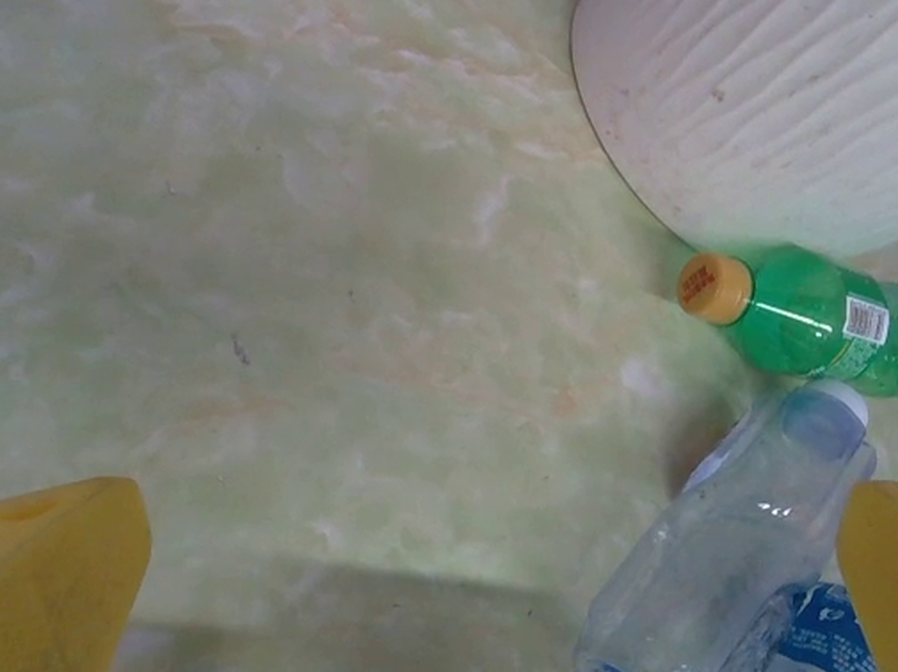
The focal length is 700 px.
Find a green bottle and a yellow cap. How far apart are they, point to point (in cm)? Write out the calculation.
Green bottle: at (801, 315), depth: about 31.1 cm
Yellow cap: at (715, 285), depth: about 30.2 cm
Gap across the image: about 4.4 cm
Depth gap = 31.1 - 30.2 = 0.9 cm
Total distance = sqrt(gap across the image^2 + depth gap^2) = sqrt(4.4^2 + 0.9^2) = 4.5 cm
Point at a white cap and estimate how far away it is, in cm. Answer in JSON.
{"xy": [841, 392], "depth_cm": 31.8}
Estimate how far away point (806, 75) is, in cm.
27.2
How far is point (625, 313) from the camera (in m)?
0.325
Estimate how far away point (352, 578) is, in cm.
21.9
